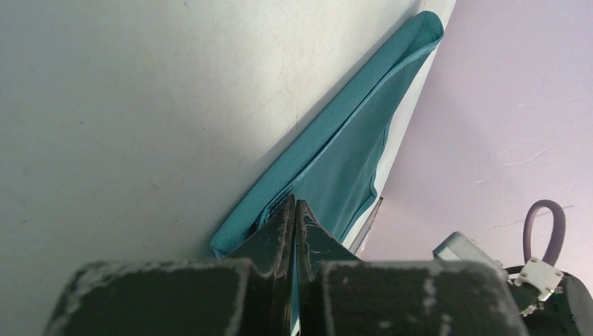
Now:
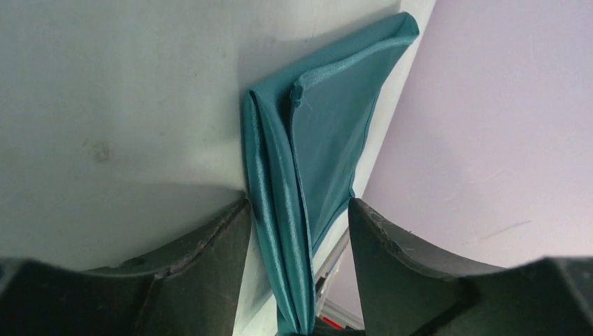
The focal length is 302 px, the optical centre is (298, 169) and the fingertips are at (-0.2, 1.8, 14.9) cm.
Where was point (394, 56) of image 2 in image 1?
[413, 69]
